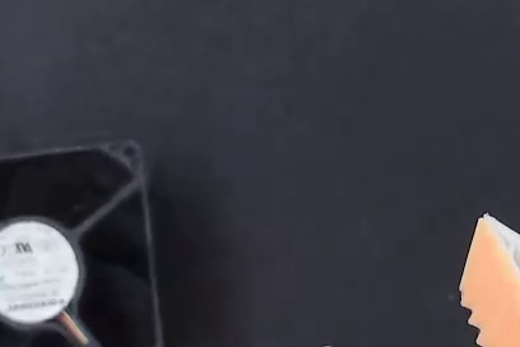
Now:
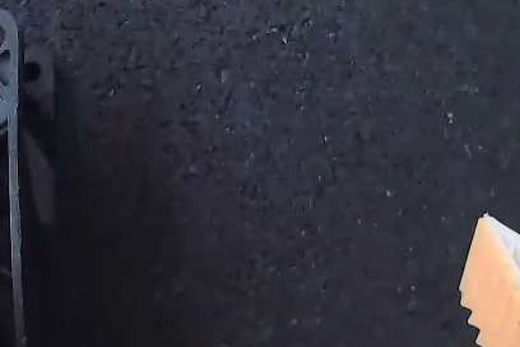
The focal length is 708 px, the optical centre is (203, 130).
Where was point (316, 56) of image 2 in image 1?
[281, 154]
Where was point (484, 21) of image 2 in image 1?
[371, 125]
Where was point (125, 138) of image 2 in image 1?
[189, 201]
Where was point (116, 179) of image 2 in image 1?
[186, 221]
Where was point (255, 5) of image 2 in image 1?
[248, 132]
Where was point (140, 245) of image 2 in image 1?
[200, 251]
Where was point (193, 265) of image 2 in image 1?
[227, 259]
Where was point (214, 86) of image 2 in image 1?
[231, 173]
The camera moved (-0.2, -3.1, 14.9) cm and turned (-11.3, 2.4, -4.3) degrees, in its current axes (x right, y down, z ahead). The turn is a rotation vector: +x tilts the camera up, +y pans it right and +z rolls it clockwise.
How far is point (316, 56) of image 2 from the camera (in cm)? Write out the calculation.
Match in image 1: (281, 154)
Lens distortion: small
With the camera's turn undone = (281, 154) rotated by (11.3, -2.4, 4.3) degrees = (255, 18)
Disparity in x = 255 - 316 = -61 px
Pixels from centre = 255 - 203 = 52 px
Depth = (focal length × move right - pixels from centre × move ahead) / disparity = (708 × (-0.2) - 52 × 14.9) / (-61) = (-141.6 - 774.8) / (-61) = -916.4 / (-61) = 15.0 cm
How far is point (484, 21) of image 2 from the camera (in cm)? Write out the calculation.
Match in image 1: (371, 125)
Lens distortion: too large to triangulate
Depth ≈ 14.9 cm
